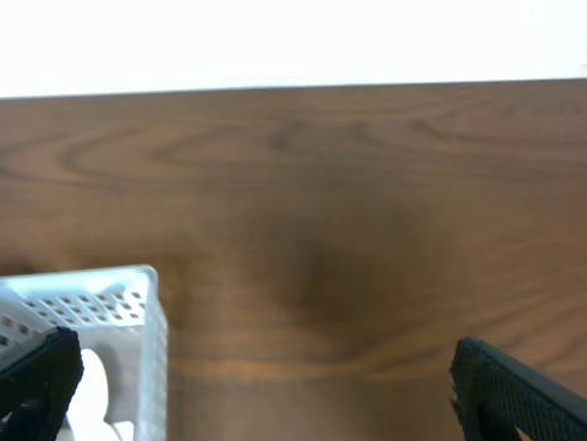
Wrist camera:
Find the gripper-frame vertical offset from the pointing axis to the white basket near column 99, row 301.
117 mm down

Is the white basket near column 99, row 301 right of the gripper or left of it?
left

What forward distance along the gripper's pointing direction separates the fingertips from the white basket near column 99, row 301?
182 mm

